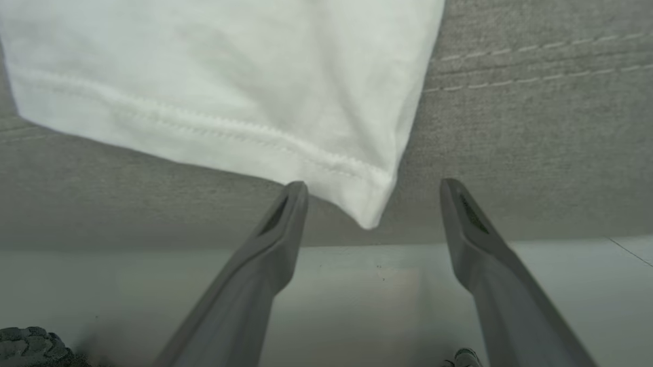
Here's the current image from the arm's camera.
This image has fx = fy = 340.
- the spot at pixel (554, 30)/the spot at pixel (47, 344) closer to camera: The spot at pixel (554, 30).
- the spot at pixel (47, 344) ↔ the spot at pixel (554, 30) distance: 512 mm.
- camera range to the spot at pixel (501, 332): 64 mm.
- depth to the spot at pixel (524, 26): 74 mm.
